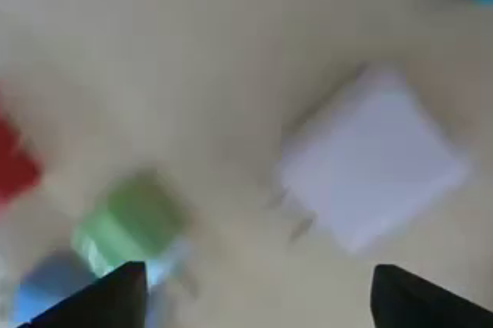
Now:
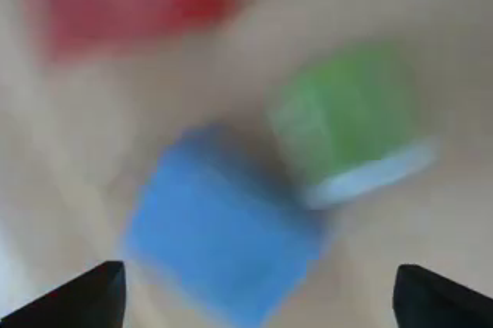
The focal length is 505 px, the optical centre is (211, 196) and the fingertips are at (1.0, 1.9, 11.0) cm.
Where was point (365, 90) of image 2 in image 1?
[139, 209]
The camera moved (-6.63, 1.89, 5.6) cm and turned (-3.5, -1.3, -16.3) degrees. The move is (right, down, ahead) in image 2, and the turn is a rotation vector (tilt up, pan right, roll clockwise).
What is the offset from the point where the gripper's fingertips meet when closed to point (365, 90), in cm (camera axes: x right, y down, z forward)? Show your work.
Match in image 1: (139, 209)
Lens distortion: small
Corrected for the turn = (139, 209) rotated by (3.5, 1.3, 16.3) degrees = (154, 159)
Disparity in x = 154 - 365 = -211 px
Pixels from centre = 154 - 211 = -57 px
Depth = (focal length × move right - pixels from centre × move ahead) / disparity = (505 × (-6.63) - (-57) × 5.6) / (-211) = (-3348.15 - (-319.2)) / (-211) = -3028.95 / (-211) = 14.4 cm
Right of the camera = (x - centre x) × depth / focal length = (365 - 211) × 14.4 / 505 = 4.4 cm
Down from the camera = (y - centre y) × depth / focal length = (90 - 196) × 14.4 / 505 = -3.0 cm
From the fingertips = (right, down, depth) - fingertips = (4.4, -3.0, 14.4) - (1.0, 1.9, 11.0) = (3.4, -4.9, 3.4) cm
Between the fingers? no
